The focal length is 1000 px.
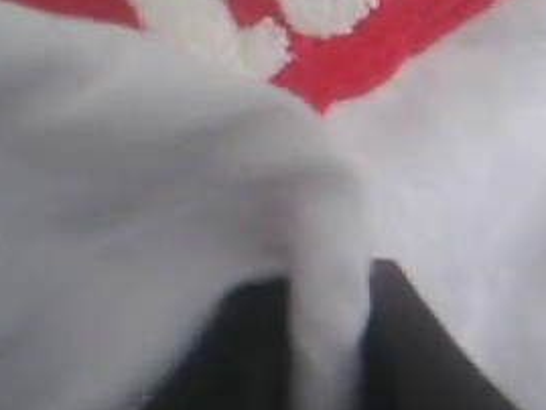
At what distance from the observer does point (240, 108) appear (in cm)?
15.8

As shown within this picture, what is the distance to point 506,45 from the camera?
19.7 cm

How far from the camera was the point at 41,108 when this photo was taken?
0.146 metres

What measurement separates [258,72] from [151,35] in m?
0.021

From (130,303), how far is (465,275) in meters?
0.073

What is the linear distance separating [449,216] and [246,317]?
0.325ft

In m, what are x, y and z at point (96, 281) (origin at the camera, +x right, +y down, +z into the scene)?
(-0.026, 0.011, 0.151)

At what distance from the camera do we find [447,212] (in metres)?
0.191

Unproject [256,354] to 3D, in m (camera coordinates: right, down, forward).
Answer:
(-0.001, 0.013, 0.092)

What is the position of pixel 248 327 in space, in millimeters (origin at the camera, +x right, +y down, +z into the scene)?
(-2, 12, 98)

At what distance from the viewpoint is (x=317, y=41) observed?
0.585 ft

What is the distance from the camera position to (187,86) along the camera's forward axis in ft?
0.510

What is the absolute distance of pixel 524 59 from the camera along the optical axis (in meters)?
0.199

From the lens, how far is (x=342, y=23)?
18.1 cm

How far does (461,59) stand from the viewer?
19.3 cm
